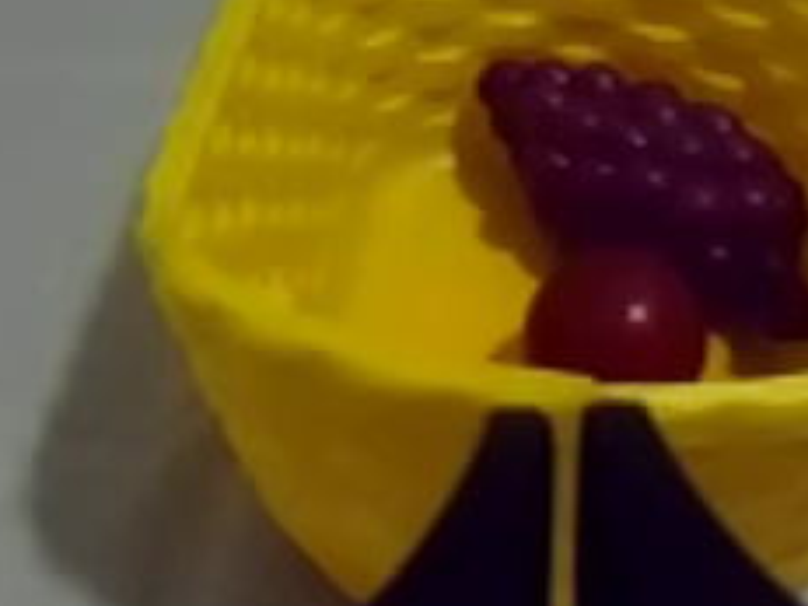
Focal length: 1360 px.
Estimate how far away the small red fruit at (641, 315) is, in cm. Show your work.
Physical span ≈ 4.7 cm
Edge pixels: (526, 315), (704, 315)
Apparent span = 704 − 526 = 178 px
Depth = focal length × physical span / apparent span = 1360 × 4.7 / 178 = 35.9 cm
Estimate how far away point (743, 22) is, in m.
0.431
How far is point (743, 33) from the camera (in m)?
0.432
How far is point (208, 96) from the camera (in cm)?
31.1
